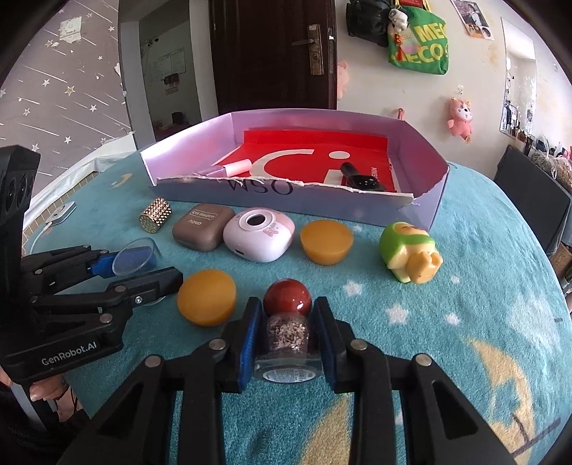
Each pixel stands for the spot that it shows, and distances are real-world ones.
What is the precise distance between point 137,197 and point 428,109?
1.344 metres

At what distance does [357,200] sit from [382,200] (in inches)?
0.79

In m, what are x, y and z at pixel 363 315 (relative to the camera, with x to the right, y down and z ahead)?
(0.046, 0.040, 0.120)

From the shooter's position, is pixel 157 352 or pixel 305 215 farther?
pixel 305 215

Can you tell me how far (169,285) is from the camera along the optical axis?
0.420ft

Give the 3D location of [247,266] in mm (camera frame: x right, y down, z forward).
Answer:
(-28, 13, 155)

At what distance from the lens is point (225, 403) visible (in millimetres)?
86

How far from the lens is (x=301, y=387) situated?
93 millimetres

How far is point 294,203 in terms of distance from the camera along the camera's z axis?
0.185 m

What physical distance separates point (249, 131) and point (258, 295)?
12.87 inches

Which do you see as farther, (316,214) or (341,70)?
(341,70)

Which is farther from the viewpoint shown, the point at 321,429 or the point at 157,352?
the point at 157,352

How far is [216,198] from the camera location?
0.681 feet

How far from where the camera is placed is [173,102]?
325.3 cm

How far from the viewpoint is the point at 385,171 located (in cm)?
26.0

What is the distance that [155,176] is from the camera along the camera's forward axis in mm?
229

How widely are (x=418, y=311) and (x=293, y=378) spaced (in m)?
0.088

